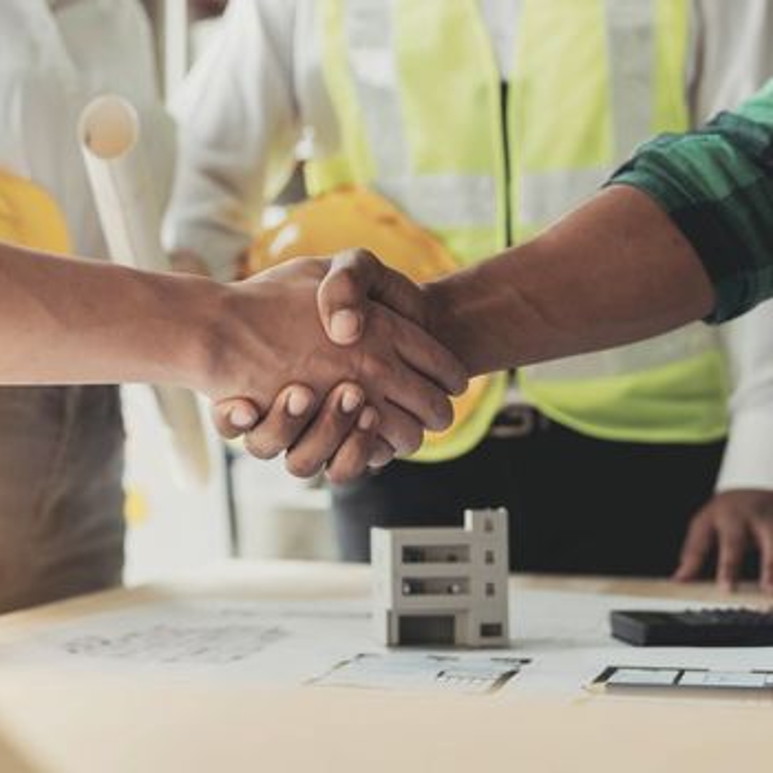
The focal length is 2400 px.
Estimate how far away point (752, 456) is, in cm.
207.7
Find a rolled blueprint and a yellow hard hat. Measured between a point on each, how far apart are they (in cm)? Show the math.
Rolled blueprint: at (140, 244), depth ≈ 208.8 cm
Yellow hard hat: at (376, 237), depth ≈ 216.7 cm
Difference in the image plane ≈ 21.2 cm
Depth difference = 216.7 - 208.8 = 7.9 cm
Straight-line distance = √(difference in the image plane² + depth difference²) = √(21.2² + 7.9²) = 22.6 cm
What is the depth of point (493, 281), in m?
1.84
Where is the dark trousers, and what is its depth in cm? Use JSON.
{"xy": [546, 502], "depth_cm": 212.6}
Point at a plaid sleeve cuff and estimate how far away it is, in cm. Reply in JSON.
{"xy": [718, 217], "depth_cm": 181.9}
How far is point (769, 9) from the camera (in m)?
2.17
